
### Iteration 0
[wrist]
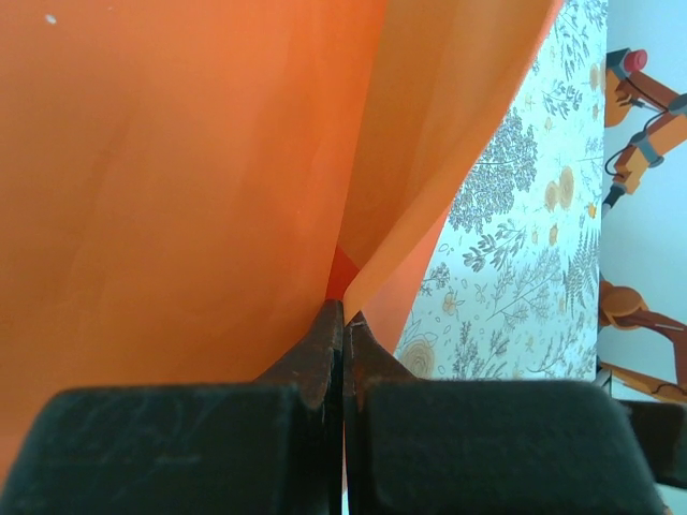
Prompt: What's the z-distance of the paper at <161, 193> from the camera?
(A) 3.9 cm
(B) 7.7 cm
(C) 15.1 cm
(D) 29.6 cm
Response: C

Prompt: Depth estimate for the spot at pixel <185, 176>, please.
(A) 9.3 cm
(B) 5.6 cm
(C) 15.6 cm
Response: C

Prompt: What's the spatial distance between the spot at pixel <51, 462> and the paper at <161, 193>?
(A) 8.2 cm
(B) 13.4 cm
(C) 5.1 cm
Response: B

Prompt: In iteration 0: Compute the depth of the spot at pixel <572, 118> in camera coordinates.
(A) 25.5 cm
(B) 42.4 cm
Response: B

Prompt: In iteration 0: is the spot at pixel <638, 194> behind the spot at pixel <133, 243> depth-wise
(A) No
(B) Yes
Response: B


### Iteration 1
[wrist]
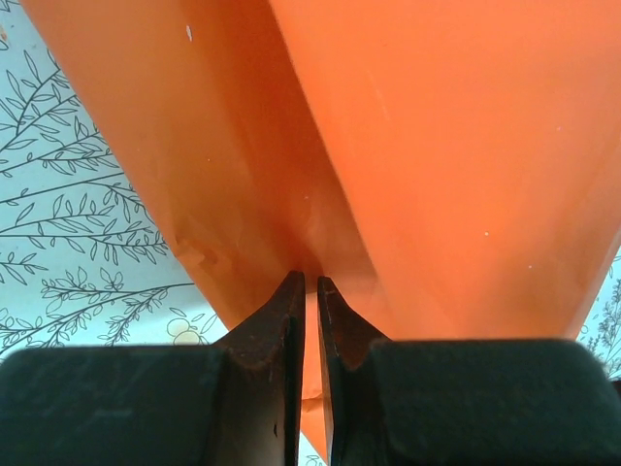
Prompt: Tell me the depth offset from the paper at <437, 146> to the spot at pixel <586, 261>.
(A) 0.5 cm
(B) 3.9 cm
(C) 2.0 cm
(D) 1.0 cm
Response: B

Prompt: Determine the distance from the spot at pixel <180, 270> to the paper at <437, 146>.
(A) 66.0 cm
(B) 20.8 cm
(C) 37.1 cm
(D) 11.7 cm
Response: D

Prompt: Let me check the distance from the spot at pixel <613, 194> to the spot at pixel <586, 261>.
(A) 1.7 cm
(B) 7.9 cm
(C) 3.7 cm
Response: C


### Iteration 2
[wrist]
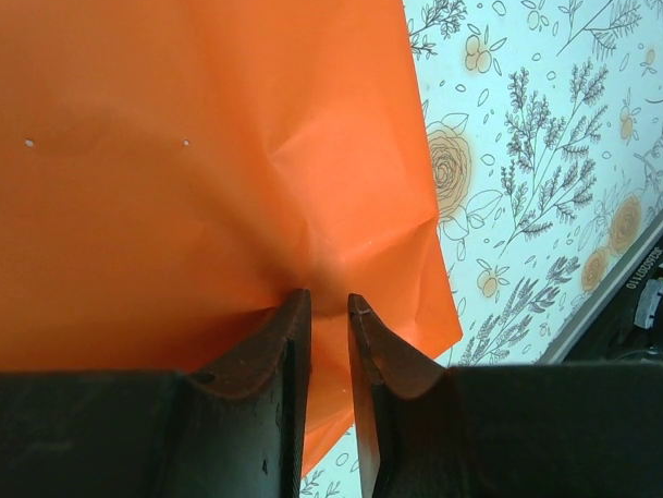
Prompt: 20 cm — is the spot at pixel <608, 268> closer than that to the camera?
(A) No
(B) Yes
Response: A


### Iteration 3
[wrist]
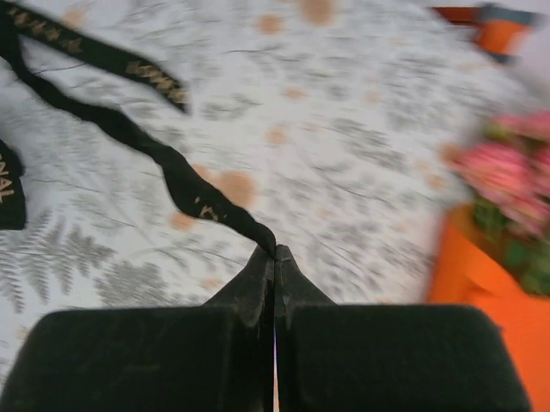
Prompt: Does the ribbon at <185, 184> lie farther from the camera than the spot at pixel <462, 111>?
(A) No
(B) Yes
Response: A

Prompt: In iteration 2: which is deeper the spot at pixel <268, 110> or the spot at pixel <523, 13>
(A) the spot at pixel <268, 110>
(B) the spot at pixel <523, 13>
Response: B

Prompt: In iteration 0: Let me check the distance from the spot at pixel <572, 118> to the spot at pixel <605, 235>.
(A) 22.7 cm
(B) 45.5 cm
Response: A


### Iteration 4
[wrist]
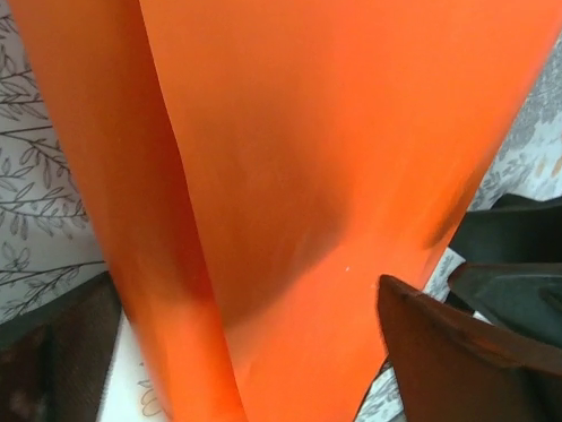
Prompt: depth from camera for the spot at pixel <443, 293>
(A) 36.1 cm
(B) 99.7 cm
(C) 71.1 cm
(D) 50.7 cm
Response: A

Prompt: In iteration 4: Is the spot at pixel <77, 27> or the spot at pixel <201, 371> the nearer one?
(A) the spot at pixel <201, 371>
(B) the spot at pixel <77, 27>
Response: B

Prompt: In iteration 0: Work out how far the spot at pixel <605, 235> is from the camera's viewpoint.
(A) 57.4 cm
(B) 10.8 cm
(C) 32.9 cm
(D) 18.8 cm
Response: A

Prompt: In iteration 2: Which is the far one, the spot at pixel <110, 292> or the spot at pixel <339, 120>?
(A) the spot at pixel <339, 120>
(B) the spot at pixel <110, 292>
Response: A

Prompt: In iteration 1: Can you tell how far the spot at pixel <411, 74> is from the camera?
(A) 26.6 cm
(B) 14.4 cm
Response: B

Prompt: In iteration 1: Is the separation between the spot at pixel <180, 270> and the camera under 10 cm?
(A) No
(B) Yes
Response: A

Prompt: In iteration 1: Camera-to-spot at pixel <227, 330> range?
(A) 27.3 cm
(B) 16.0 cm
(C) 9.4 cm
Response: B

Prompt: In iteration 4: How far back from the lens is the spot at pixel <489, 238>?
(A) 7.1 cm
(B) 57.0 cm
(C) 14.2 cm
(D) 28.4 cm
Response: D

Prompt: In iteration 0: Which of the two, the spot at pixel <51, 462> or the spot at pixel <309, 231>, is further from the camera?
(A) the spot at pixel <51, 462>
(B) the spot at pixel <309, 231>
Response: B

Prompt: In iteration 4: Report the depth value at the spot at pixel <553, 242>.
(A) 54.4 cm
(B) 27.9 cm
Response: B

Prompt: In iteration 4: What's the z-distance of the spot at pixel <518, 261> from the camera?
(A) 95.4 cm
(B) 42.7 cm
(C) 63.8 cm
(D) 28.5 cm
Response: D

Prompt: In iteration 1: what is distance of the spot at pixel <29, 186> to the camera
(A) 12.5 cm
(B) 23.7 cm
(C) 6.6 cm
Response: A

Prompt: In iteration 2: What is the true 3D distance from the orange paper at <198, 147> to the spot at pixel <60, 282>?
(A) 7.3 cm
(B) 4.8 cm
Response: B

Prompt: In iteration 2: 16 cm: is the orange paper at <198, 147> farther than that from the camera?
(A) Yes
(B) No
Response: B

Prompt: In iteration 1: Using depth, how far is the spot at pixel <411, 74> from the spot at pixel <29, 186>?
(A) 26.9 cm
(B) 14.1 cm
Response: B

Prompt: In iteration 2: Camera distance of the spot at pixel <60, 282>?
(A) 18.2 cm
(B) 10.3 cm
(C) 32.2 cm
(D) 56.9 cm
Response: B

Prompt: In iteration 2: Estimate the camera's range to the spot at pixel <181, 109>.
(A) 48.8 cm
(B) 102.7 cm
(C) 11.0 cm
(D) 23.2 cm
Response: C

